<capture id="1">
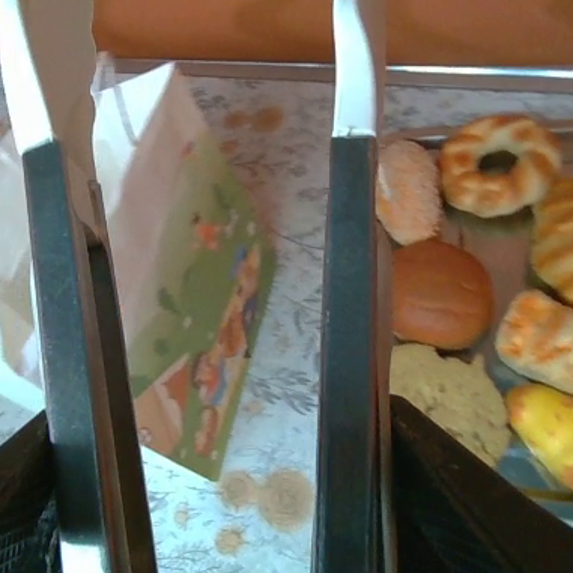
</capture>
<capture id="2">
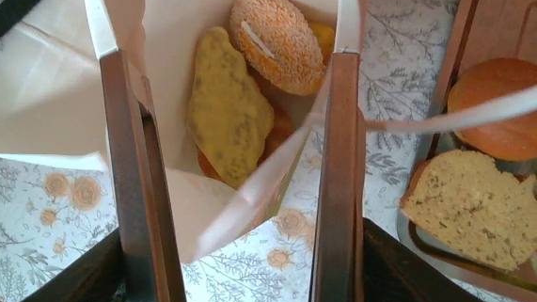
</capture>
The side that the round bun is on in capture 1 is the right.
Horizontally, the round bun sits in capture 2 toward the right.
